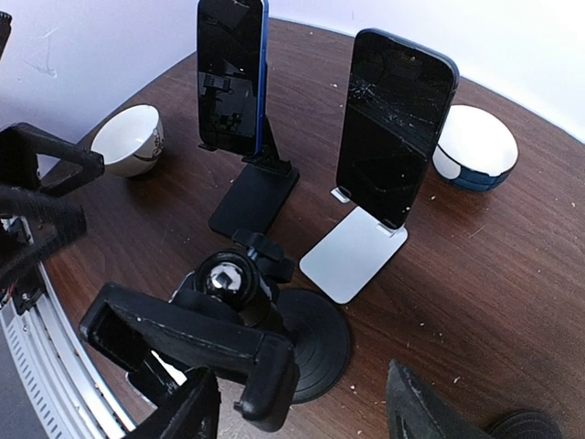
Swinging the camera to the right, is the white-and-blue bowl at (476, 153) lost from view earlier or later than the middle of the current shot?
Later
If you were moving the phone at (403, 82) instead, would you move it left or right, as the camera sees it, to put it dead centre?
Left
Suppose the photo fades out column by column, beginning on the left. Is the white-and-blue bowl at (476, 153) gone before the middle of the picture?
No
